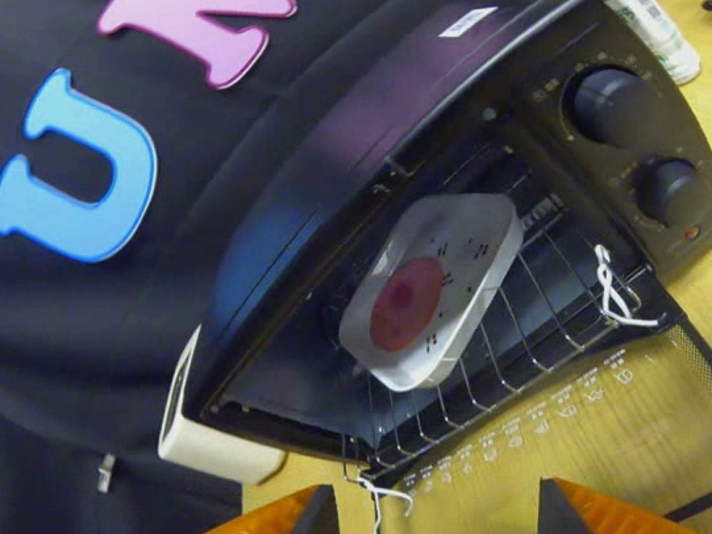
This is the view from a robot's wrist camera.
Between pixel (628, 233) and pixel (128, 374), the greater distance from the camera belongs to pixel (128, 374).
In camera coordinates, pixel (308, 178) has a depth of 0.235 metres.
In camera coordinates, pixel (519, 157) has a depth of 0.157 metres.
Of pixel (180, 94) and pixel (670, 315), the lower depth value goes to pixel (670, 315).
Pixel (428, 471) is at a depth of 0.287 metres.
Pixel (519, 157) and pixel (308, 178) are 0.118 metres apart.
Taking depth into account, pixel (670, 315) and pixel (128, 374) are 0.894 metres apart.
